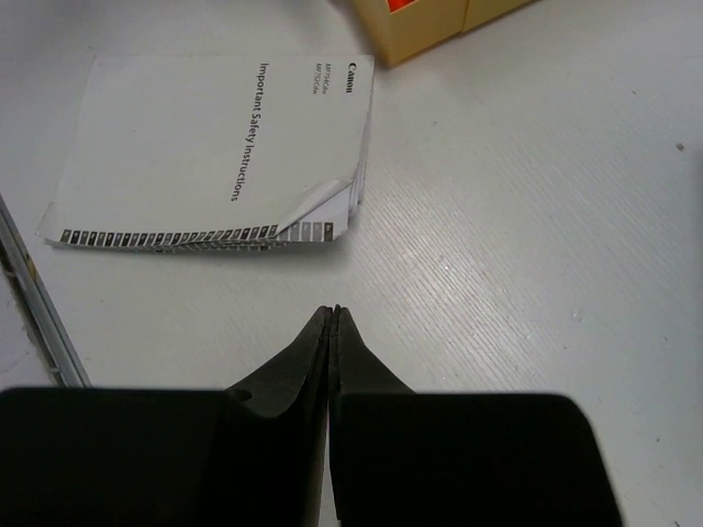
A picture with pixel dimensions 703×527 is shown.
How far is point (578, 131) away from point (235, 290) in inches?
11.69

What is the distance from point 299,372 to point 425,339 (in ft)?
0.77

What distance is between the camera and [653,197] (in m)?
0.32

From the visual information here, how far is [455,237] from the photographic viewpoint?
0.33 meters

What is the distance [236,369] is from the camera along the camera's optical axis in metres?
0.32

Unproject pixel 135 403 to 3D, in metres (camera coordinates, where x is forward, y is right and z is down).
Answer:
(0.033, -0.017, 0.010)

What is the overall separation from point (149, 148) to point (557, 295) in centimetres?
34.7

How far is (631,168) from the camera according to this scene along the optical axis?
326mm

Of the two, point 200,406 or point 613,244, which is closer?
point 200,406

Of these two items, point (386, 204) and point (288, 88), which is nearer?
point (386, 204)

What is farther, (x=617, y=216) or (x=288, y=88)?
(x=288, y=88)

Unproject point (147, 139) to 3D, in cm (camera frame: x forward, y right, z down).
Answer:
(36.4, -17.4, -11.1)

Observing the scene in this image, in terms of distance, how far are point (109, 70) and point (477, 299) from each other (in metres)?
0.38

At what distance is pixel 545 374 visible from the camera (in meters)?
0.30

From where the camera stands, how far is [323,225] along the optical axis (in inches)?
11.55

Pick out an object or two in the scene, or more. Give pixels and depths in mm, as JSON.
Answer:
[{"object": "white instruction booklet", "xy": [221, 154], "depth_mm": 351}]

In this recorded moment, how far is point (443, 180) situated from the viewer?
1.109 feet

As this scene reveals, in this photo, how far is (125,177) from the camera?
1.174 feet
